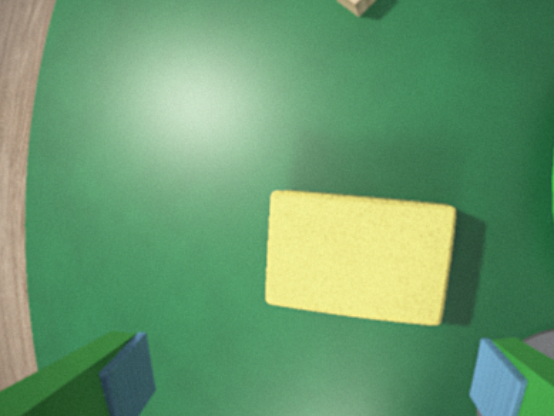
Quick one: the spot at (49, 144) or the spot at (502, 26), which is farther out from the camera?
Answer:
the spot at (49, 144)
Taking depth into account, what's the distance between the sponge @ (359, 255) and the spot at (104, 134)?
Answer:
approximately 0.217 m
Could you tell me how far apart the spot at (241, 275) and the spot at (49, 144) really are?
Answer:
approximately 0.220 m
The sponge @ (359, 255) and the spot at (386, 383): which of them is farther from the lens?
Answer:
the spot at (386, 383)
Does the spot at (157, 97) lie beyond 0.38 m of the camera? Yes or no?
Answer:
no
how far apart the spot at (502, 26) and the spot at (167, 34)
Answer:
approximately 0.230 m
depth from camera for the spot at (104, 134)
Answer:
approximately 0.279 m
